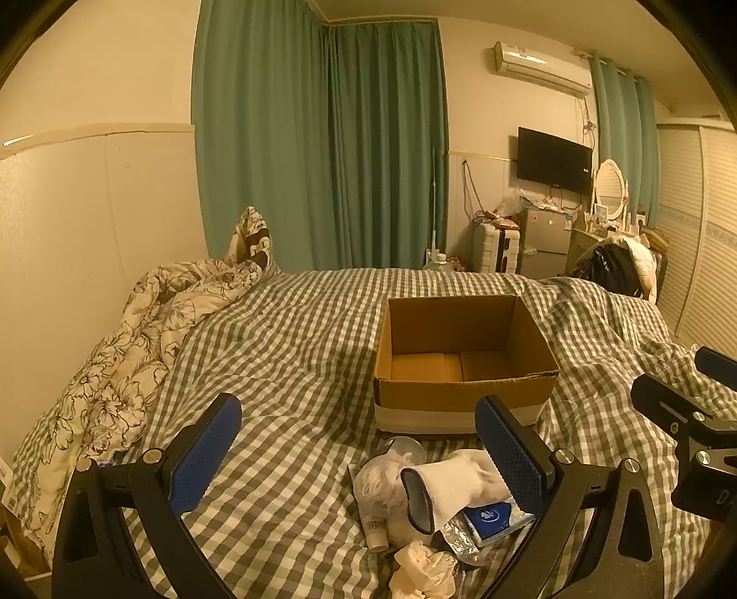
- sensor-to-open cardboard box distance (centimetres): 28.5
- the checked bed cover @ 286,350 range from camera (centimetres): 50.3
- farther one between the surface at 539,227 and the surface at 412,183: surface at 412,183
